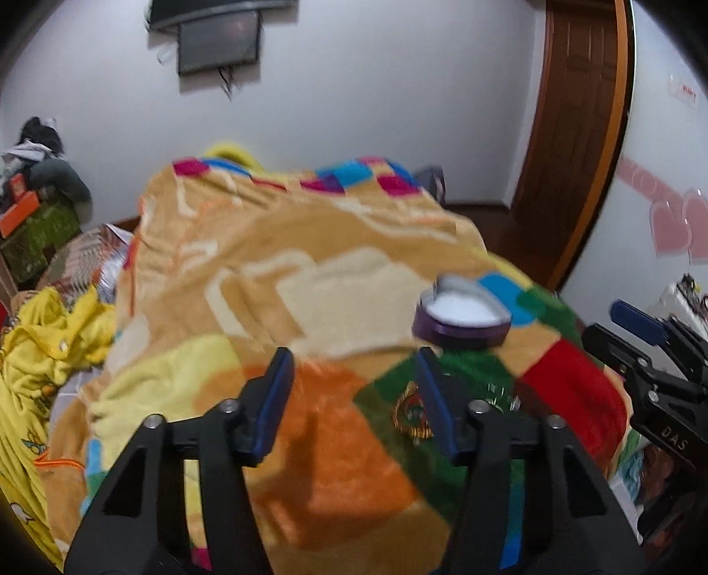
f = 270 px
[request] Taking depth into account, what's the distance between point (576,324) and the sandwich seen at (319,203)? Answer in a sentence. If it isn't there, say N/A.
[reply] N/A
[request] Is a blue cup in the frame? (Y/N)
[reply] N
